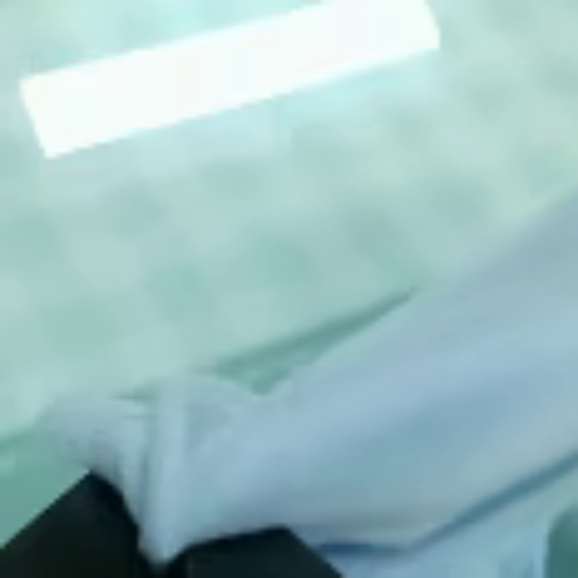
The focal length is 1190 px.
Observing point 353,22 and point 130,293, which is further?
point 353,22

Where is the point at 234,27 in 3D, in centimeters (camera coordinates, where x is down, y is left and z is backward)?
(-20.6, 4.3, -93.4)

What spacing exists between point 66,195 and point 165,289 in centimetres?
9.9

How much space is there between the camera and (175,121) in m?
0.872

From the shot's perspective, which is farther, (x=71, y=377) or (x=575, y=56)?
(x=575, y=56)

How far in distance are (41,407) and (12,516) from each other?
7.5 centimetres

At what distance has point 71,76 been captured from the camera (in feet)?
2.867

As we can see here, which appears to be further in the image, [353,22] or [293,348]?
[353,22]

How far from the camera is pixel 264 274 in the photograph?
2.685ft

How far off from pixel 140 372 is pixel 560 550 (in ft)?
0.931

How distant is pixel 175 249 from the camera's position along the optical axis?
0.813 m

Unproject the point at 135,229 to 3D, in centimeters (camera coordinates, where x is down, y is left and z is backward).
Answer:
(-4.1, 10.5, -81.4)

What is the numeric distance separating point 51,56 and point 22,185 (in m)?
0.122

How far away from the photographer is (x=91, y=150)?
2.759 feet

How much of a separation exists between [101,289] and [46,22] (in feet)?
0.791

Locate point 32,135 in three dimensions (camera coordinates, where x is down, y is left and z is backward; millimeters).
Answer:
(-110, 183, -837)

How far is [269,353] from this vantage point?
2.576ft

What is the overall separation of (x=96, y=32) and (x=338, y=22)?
7.68 inches

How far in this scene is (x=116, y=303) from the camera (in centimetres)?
78.0

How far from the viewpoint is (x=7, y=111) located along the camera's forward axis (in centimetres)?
84.4

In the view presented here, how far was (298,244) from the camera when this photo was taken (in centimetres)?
83.8
